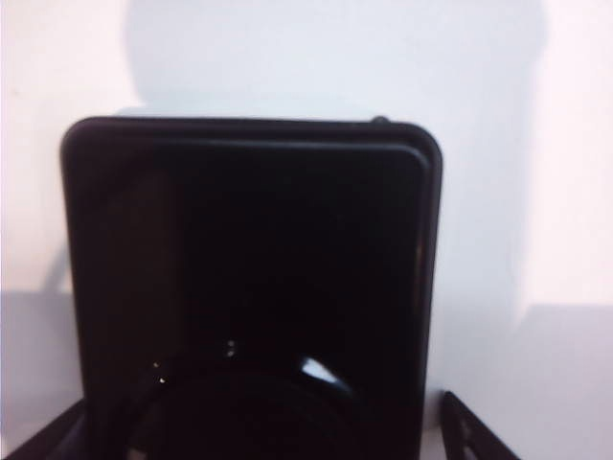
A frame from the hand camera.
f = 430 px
- How far back from the lens is the surface at (x=533, y=190)?
- 8.6cm
- what's the real distance the power bank at (x=248, y=287) to the surface at (x=533, y=190)
- 5.9cm
- depth from camera for the power bank at (x=248, y=287)
- 8.4cm
- what is distance between the surface at (x=202, y=140) and the surface at (x=244, y=206)
- 1.4cm
- please estimate depth for the surface at (x=147, y=363)
- 8.8cm
- camera to the surface at (x=202, y=140) distance pls
- 7.8cm
